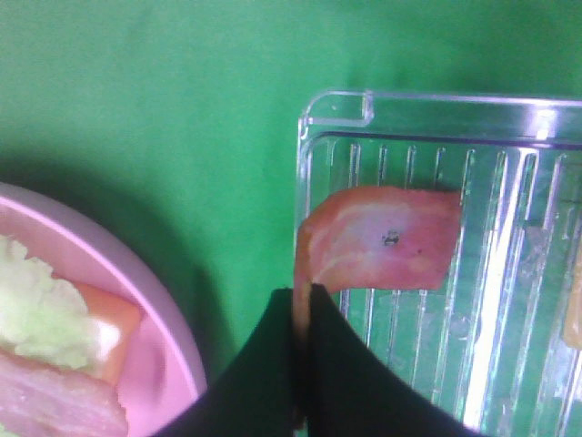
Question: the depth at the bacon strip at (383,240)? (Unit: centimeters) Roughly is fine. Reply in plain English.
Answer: Approximately 18 cm.

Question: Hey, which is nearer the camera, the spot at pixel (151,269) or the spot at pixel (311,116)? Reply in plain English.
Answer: The spot at pixel (311,116) is closer to the camera.

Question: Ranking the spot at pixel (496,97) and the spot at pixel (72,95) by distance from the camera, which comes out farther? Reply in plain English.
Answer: It's the spot at pixel (72,95).

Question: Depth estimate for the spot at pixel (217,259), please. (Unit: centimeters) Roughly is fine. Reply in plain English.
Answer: The depth is 21 cm.

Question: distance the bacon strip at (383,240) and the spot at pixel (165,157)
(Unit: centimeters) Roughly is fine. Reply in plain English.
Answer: Looks like 10 cm.

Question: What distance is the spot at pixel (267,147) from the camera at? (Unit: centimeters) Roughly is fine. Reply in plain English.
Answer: Around 19 cm.

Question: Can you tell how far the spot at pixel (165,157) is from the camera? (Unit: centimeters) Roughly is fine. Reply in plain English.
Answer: The depth is 20 cm.

